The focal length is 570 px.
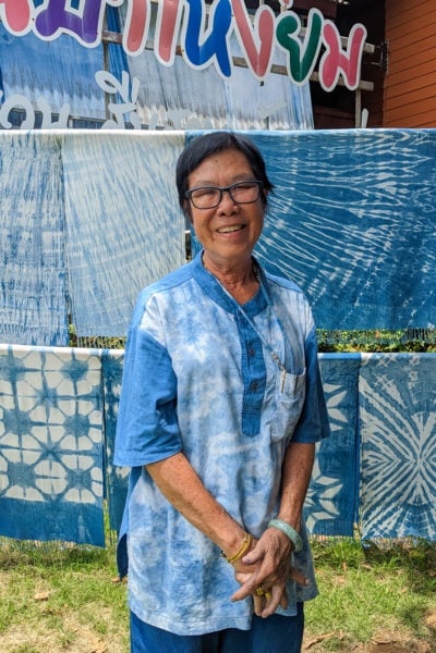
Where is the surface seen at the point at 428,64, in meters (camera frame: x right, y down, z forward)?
(2.64, -3.28, 7.08)

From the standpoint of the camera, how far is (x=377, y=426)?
2613 mm

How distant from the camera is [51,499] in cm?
274

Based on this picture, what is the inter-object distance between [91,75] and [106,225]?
3623 mm

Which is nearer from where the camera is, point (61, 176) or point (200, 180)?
point (200, 180)

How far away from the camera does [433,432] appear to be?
2629 millimetres

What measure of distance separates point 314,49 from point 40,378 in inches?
150

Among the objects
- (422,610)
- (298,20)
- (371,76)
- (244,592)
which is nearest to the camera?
(244,592)

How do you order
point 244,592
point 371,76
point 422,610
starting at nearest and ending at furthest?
1. point 244,592
2. point 422,610
3. point 371,76

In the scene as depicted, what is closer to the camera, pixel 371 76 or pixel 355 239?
pixel 355 239

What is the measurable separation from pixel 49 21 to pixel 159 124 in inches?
59.0

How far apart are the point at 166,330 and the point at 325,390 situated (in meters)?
1.48

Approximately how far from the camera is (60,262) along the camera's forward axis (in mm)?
2602

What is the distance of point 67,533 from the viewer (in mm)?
2734

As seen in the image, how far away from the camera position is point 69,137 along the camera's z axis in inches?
98.5

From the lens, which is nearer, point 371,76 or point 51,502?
point 51,502

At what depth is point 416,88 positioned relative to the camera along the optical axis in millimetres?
7289

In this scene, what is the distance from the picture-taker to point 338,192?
8.14 feet

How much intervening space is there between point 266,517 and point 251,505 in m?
0.05

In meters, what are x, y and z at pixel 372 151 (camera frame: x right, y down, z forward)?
(0.67, -0.76, 2.45)

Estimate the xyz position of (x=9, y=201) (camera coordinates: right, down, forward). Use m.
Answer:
(-0.95, -0.57, 2.58)

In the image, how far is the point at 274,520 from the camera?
132 cm

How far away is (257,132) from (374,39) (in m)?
6.78
